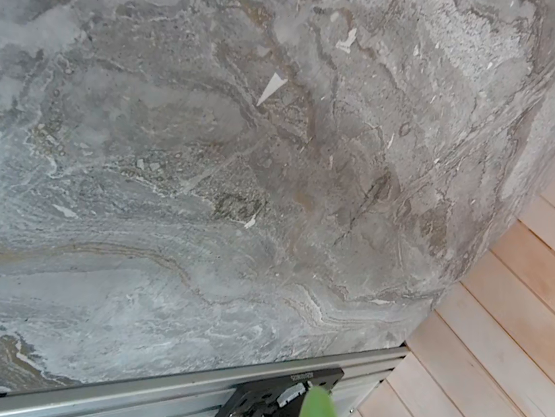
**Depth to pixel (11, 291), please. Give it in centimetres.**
That's 23 centimetres.

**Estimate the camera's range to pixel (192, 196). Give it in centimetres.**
Maybe 25 centimetres.

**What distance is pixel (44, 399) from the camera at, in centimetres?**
Estimated at 31 centimetres.

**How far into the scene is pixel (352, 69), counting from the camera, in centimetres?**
Maybe 25 centimetres.

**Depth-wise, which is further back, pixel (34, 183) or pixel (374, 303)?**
Pixel (374, 303) is the farther one.

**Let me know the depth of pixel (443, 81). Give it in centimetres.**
Roughly 30 centimetres from the viewpoint.

